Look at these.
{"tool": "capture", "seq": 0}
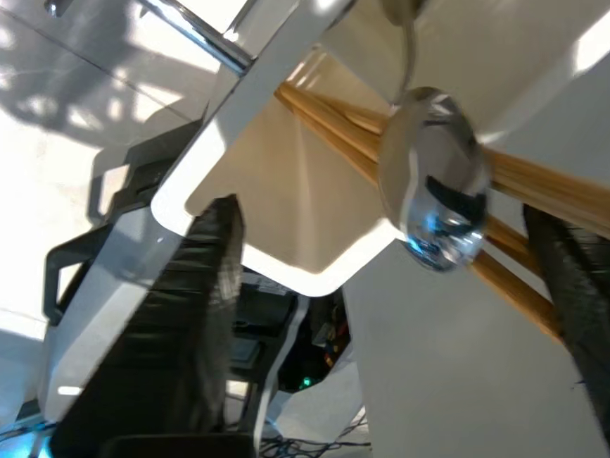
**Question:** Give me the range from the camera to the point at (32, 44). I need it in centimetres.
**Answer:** 69.8

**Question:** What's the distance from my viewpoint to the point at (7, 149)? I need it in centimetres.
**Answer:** 80.6

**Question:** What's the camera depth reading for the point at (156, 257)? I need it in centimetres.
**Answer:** 61.6

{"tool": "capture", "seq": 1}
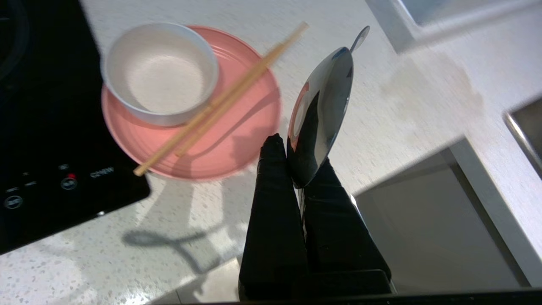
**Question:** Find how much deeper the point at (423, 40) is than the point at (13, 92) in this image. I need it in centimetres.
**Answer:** 15.0

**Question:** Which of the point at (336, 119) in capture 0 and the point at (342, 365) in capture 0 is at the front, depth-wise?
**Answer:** point at (336, 119) in capture 0

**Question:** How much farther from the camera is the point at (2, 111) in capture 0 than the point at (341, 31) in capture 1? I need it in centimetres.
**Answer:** 30.2

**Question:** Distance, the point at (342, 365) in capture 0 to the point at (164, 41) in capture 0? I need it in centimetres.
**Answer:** 58.6

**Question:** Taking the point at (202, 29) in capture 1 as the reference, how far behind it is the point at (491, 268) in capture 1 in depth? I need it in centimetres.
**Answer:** 12.9

